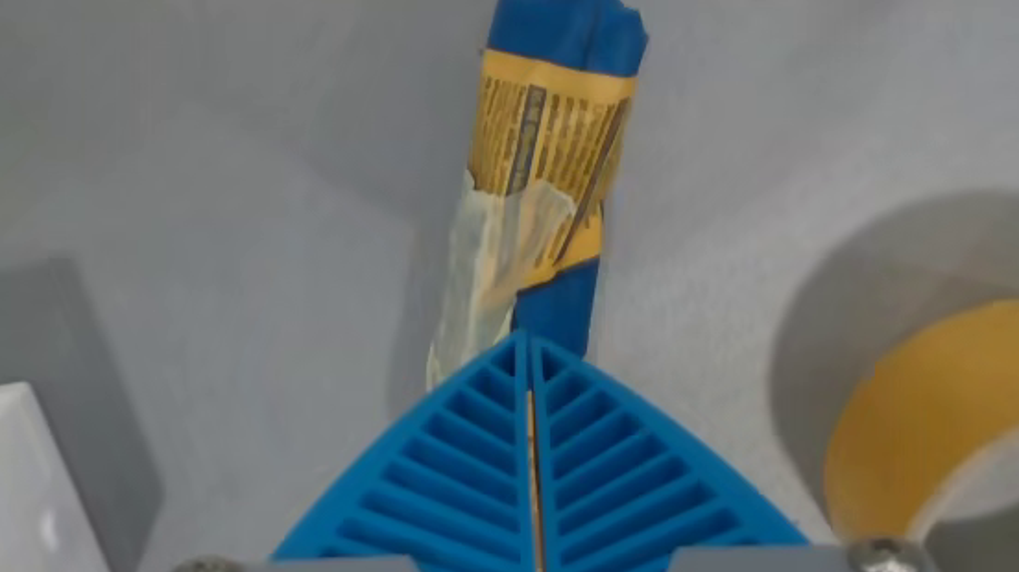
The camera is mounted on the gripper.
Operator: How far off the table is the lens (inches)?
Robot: 9
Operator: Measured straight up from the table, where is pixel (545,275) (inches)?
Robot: 1
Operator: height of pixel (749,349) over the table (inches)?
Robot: 0
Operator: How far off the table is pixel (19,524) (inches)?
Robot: 1
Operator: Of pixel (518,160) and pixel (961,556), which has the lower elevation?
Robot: pixel (961,556)
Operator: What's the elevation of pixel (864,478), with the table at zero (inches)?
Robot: 1
